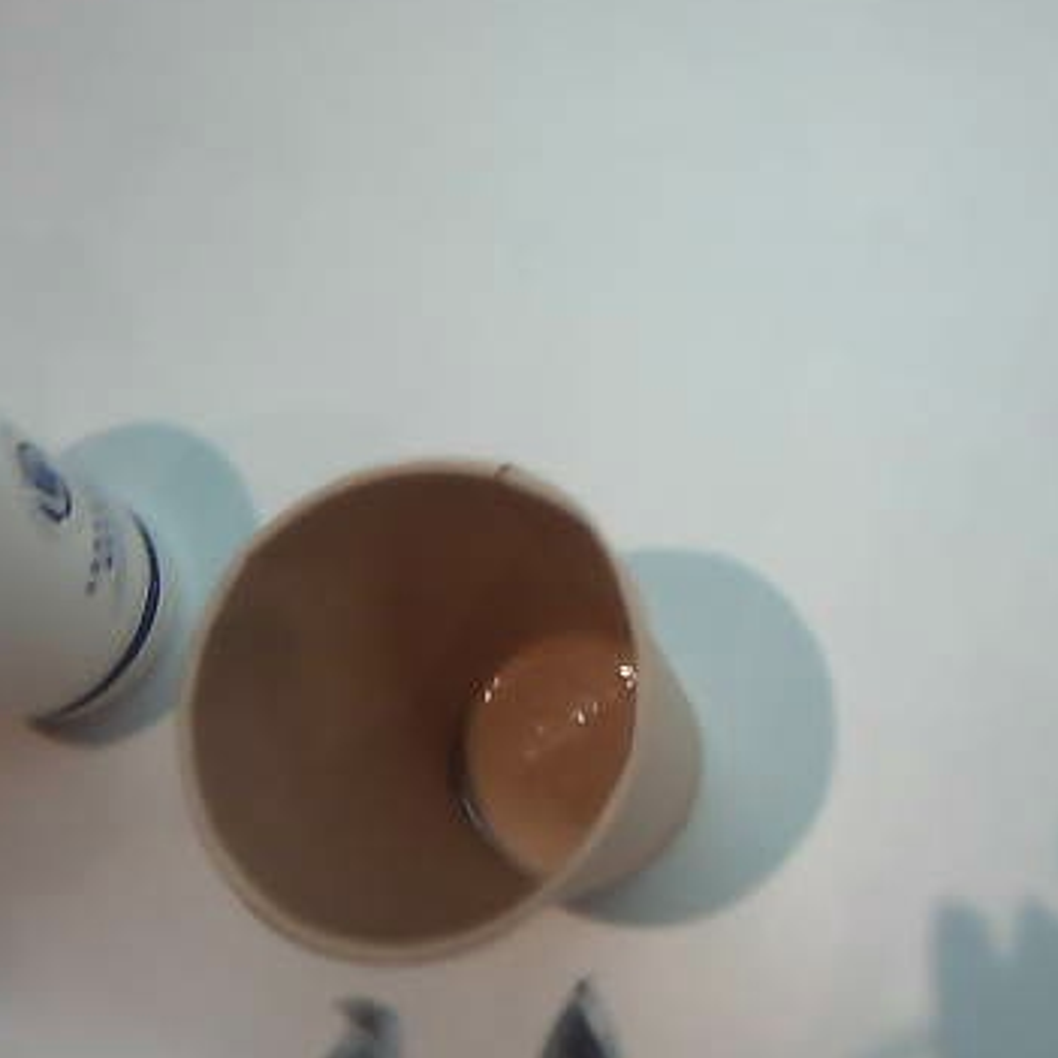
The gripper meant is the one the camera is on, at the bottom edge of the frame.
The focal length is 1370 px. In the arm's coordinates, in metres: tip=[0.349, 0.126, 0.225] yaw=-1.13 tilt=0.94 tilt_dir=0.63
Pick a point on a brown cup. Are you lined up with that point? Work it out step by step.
Brown cup: pixel (360, 628)
Going straight down, the gripper lands at: (815, 1013)
Error right in the picture ≈ -0.073 m
Error up in the picture ≈ 0.063 m
Picture right, in the arm's axes = (cos(yaw), sin(yaw)) = (cos(-1.13), sin(-1.13)) = (0.427, -0.904)
Picture up, in the arm's axes = (-sin(yaw), cos(yaw)) = (0.904, 0.427)
Move = error right × picture right + error up × picture up = -0.073 × (0.427, -0.904) + 0.063 × (0.904, 0.427) = (0.026, 0.093) m
Goal = tip + move = (0.349, 0.126) + (0.026, 0.093) = (0.375, 0.219) m
Length of the move = √(0.026² + 0.093²) = 0.097 m
Lined up (within 0.02 m)? 0.097 ≥ 0.02, so no
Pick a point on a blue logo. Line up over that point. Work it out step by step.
Blue logo: pixel (52, 492)
Going straight down, the gripper lands at: (815, 1013)
Error right in the picture ≈ -0.141 m
Error up in the picture ≈ 0.094 m
Picture right, in the arm's axes = (cos(yaw), sin(yaw)) = (cos(-1.13), sin(-1.13)) = (0.427, -0.904)
Picture up, in the arm's axes = (-sin(yaw), cos(yaw)) = (0.904, 0.427)
Move = error right × picture right + error up × picture up = -0.141 × (0.427, -0.904) + 0.094 × (0.904, 0.427) = (0.025, 0.168) m
Goal = tip + move = (0.349, 0.126) + (0.025, 0.168) = (0.374, 0.294) m
Length of the move = √(0.025² + 0.168²) = 0.170 m
Lined up to begin with (within 0.02 m)? 0.170 ≥ 0.02, so no
